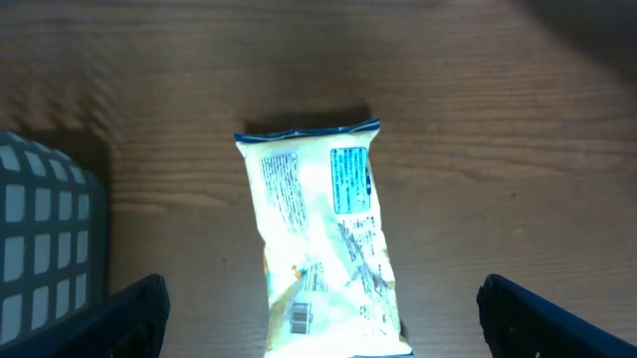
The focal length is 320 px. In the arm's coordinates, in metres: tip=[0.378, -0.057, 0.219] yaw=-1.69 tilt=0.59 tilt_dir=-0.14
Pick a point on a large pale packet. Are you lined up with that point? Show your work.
Large pale packet: at (334, 321)
Where the gripper would land: (316, 247)
Offset right in the picture ≈ 0.016 m
Offset up in the picture ≈ -0.060 m
Picture right, in the arm's axes = (cos(yaw), sin(yaw)) = (cos(-1.69), sin(-1.69)) = (-0.119, -0.993)
Picture up, in the arm's axes = (-sin(yaw), cos(yaw)) = (0.993, -0.119)
Move = offset right × picture right + offset up × picture up = 0.016 × (-0.119, -0.993) + (-0.060) × (0.993, -0.119) = (-0.061, -0.009) m
Target = tip + move = (0.378, -0.057) + (-0.061, -0.009) = (0.317, -0.066) m
Distance to move = √((-0.061)² + (-0.009)²) = 0.062 m
Lined up (within 0.02 m)? 0.062 ≥ 0.02, so no
